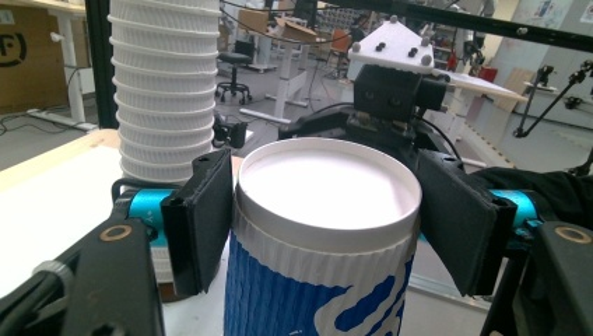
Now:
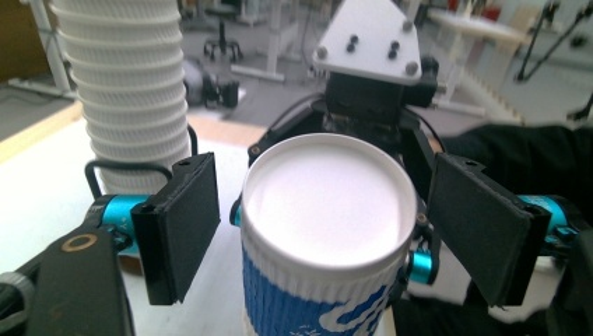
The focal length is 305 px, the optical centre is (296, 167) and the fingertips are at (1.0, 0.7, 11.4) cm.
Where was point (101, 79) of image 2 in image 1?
[143, 102]
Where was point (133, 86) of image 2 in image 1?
[171, 111]
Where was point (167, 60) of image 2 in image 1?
[203, 90]
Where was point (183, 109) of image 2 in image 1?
[210, 137]
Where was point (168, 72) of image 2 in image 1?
[203, 101]
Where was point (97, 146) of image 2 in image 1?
[126, 165]
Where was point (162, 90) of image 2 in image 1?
[196, 117]
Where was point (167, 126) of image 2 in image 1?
[194, 151]
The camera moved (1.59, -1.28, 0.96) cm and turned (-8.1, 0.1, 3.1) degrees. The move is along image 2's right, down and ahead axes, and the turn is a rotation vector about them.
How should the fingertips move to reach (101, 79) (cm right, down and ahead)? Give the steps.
Match in image 1: (143, 102)
Lens distortion: small
Corrected for the turn = (143, 102) rotated by (8.1, -0.1, -3.1) degrees = (132, 64)
Parallax in x = 132 − 101 = 31 px
Pixels from centre = 132 − 296 = -164 px
Depth = (focal length × move right − pixels from centre × move ahead) / parallax = (305 × 1.59 − (-164) × 0.96) / 31 = (484.95 − (-157.44)) / 31 = 642.39 / 31 = 20.7 cm
Right of the camera ≈ -13.4 cm
Down from the camera ≈ -6.1 cm
From the fingertips = (right, down, depth) − fingertips = (-13.4, -6.1, 20.7) − (1.0, 0.7, 11.4) = (-14.4, -6.8, 9.3) cm
Between the fingers? no
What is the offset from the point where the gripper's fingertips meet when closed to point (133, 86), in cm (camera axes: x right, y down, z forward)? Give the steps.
Match in image 1: (171, 111)
Lens distortion: small
Corrected for the turn = (171, 111) rotated by (8.1, -0.1, -3.1) degrees = (162, 72)
Parallax in x = 162 − 133 = 29 px
Pixels from centre = 162 − 296 = -134 px
Depth = (focal length × move right − pixels from centre × move ahead) / parallax = (305 × 1.59 − (-134) × 0.96) / 29 = (484.95 − (-128.64)) / 29 = 613.59 / 29 = 21.2 cm
Right of the camera ≈ -11.5 cm
Down from the camera ≈ -5.7 cm
From the fingertips = (right, down, depth) − fingertips = (-11.5, -5.7, 21.2) − (1.0, 0.7, 11.4) = (-12.5, -6.4, 9.8) cm
Between the fingers? no
